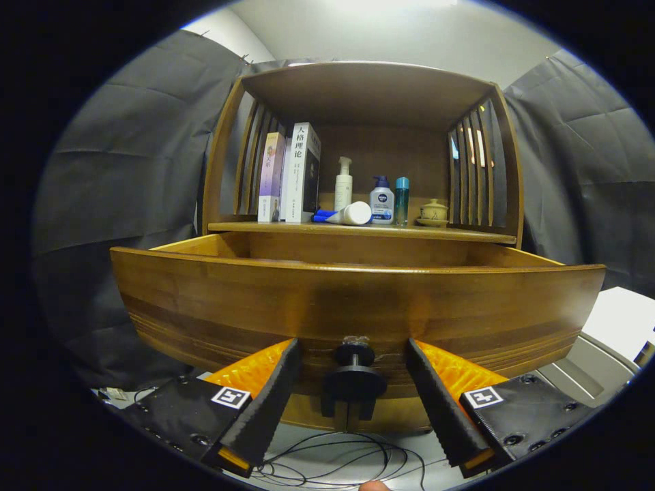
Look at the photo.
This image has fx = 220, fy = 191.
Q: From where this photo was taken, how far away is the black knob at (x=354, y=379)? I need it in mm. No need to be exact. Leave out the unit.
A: 103
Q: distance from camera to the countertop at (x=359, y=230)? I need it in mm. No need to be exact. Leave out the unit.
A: 316
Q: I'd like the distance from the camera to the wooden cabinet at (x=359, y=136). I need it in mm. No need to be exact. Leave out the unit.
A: 618
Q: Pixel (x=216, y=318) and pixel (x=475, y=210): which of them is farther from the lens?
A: pixel (x=475, y=210)
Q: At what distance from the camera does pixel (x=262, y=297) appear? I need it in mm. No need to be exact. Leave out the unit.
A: 139
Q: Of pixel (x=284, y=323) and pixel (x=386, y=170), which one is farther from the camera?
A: pixel (x=386, y=170)
